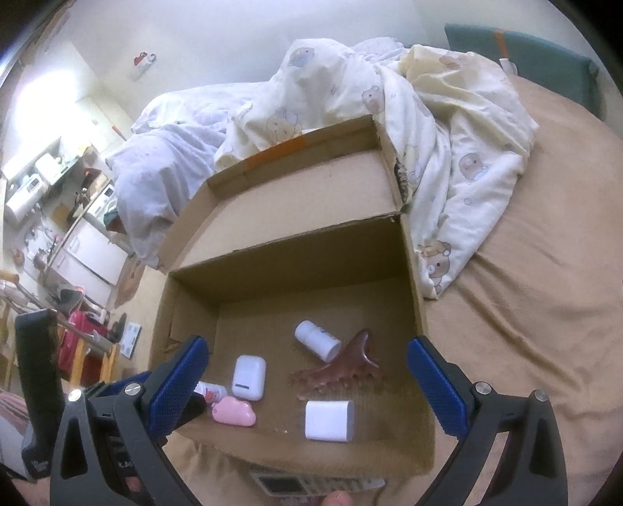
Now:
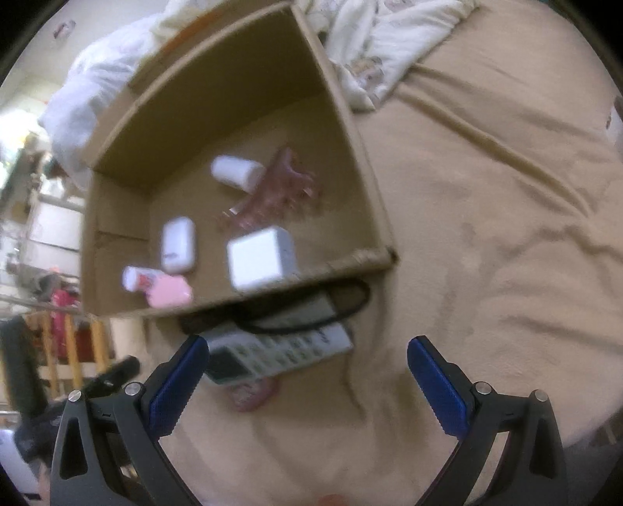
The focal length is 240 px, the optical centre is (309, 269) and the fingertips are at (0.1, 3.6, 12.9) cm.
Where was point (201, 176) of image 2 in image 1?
[277, 322]
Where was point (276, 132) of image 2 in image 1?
[354, 310]
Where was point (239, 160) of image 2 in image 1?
[322, 335]
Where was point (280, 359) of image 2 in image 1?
[333, 488]
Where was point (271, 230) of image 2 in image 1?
[344, 404]
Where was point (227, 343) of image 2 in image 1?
[297, 475]
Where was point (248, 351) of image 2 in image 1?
[311, 482]
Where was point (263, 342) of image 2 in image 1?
[326, 480]
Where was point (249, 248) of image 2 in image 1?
[321, 410]
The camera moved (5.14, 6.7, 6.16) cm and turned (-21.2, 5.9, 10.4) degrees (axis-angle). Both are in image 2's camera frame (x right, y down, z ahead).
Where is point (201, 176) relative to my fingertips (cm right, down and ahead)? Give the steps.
Same point in image 1: (277, 322)
Lens distortion: too large to triangulate
Depth by eye ≈ 23.1 cm
Right of the camera ≈ -11.9 cm
Down from the camera ≈ -10.3 cm
From the fingertips = (right, down, depth) - fingertips = (-11.9, -10.3, 23.1) - (0.1, 3.6, 12.9) = (-12.0, -13.9, 10.2) cm
Would the fingertips close on that exact spot? no
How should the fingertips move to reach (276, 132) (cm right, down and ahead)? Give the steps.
Same point in image 1: (354, 310)
Lens distortion: too large to triangulate
Depth by eye ≈ 19.7 cm
Right of the camera ≈ -3.2 cm
Down from the camera ≈ -12.9 cm
From the fingertips = (right, down, depth) - fingertips = (-3.2, -12.9, 19.7) - (0.1, 3.6, 12.9) = (-3.3, -16.5, 6.8) cm
Would the fingertips close on that exact spot? no
